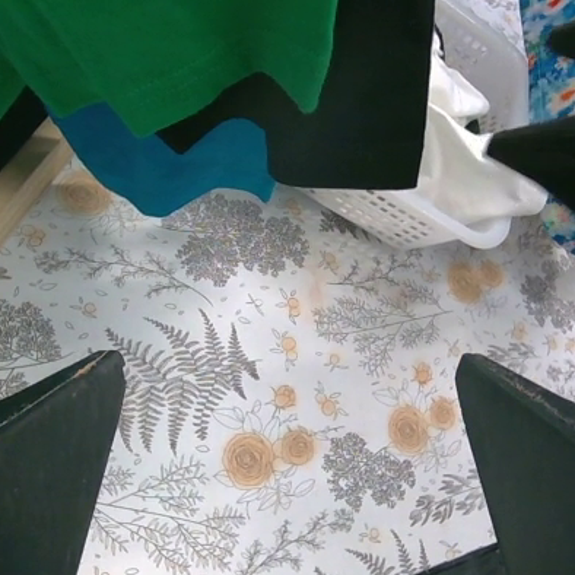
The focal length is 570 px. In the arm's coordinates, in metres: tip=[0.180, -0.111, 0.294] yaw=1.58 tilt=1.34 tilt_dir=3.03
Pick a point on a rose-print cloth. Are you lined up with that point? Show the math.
Rose-print cloth: pixel (292, 470)
Going straight down, the gripper lands at: (106, 480)
Offset right in the picture ≈ 0.135 m
Offset up in the picture ≈ 0.015 m
Picture right, in the arm's axes = (cos(yaw), sin(yaw)) = (cos(1.58), sin(1.58)) = (-0.009, 1.000)
Picture up, in the arm's axes = (-sin(yaw), cos(yaw)) = (-1.000, -0.009)
Move = offset right × picture right + offset up × picture up = 0.135 × (-0.009, 1.000) + 0.015 × (-1.000, -0.009) = (-0.016, 0.135) m
Target = tip + move = (0.180, -0.111) + (-0.016, 0.135) = (0.164, 0.024) m
Distance to move = √((-0.016)² + 0.135²) = 0.136 m
Lined up (within 0.02 m)? 0.136 ≥ 0.02, so no
